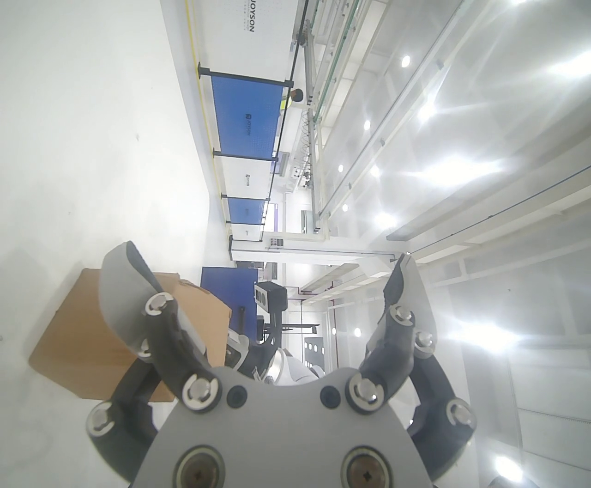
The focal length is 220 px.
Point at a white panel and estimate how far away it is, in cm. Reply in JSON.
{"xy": [246, 178], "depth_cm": 424.9}
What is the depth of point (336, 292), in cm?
746.3
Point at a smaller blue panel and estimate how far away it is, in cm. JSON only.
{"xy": [244, 212], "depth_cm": 526.4}
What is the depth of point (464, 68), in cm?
317.8
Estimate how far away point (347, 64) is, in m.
5.010
